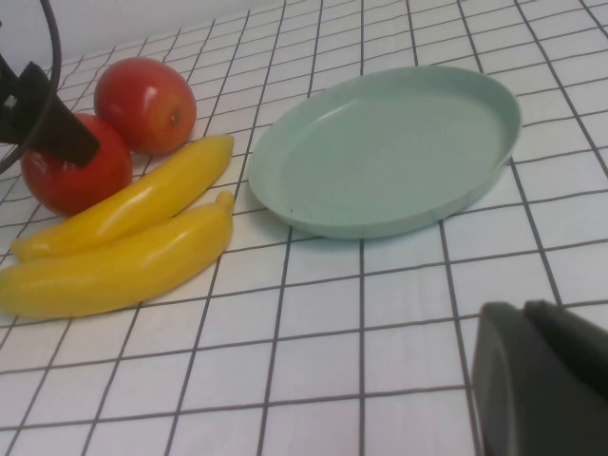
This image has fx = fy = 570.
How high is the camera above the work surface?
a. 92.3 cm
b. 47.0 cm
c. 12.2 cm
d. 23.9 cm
d
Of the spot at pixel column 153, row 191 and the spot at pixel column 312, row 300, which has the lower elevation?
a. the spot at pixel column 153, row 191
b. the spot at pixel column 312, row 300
b
